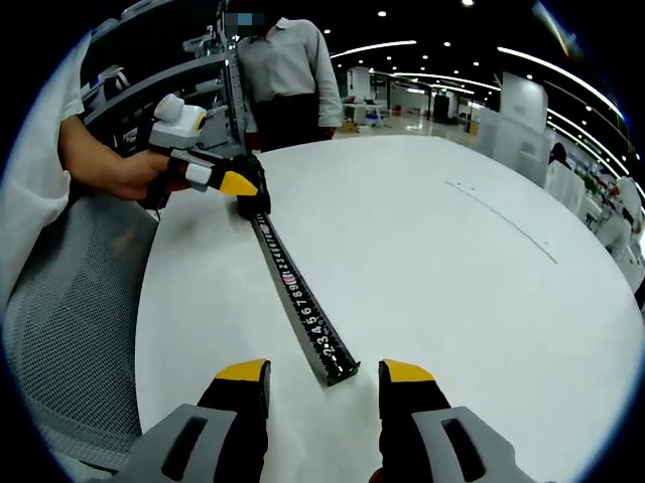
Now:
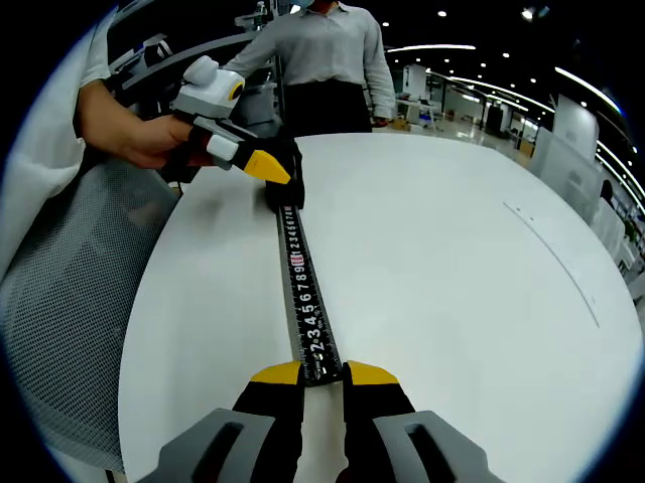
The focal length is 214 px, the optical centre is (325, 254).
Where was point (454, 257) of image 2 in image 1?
[407, 229]
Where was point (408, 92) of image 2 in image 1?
[353, 94]
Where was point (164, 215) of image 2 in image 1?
[148, 240]
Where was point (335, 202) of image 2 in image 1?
[302, 204]
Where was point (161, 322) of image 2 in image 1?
[172, 325]
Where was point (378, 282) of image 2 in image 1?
[349, 256]
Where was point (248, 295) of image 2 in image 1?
[247, 285]
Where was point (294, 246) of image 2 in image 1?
[277, 241]
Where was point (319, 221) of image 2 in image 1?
[293, 221]
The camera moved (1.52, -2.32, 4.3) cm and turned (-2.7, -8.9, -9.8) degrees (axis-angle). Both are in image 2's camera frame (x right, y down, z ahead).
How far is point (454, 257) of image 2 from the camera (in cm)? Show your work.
Match in image 1: (407, 229)
Lens distortion: too large to triangulate
Depth ≈ 18.1 cm
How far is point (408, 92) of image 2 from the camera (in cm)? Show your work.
Match in image 1: (353, 94)
Lens distortion: too large to triangulate
Depth ≈ 388.0 cm
